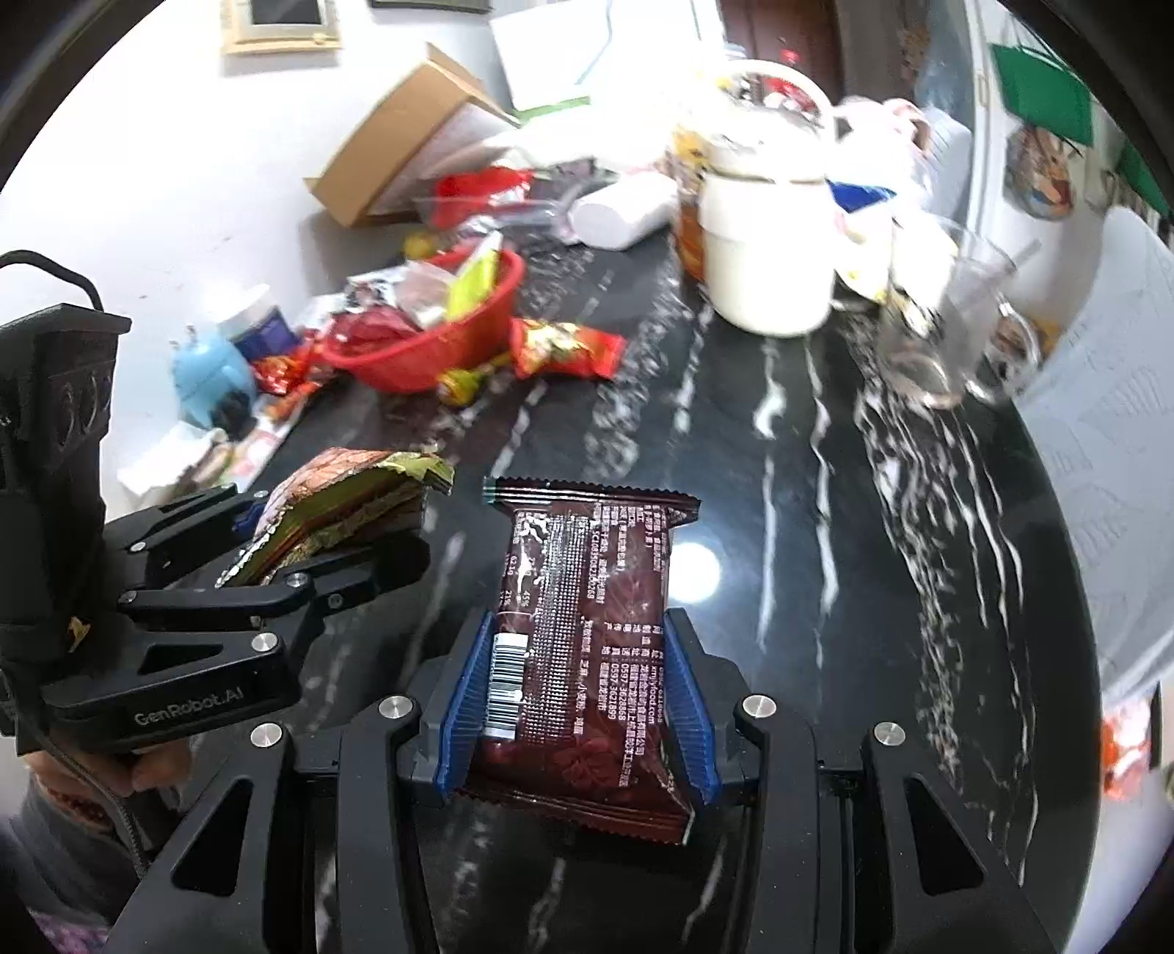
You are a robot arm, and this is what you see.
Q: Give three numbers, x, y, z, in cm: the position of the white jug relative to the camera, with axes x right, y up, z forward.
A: (11.5, 17.8, 21.3)
